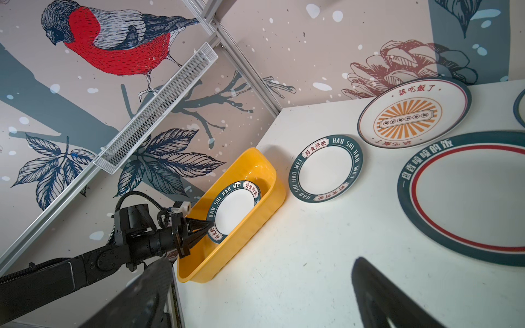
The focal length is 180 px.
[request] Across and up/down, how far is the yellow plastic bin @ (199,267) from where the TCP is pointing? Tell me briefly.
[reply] Go 14.0 cm left and 31.0 cm down.
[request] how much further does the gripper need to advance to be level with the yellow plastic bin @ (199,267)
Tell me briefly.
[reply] Looks like 21.8 cm.
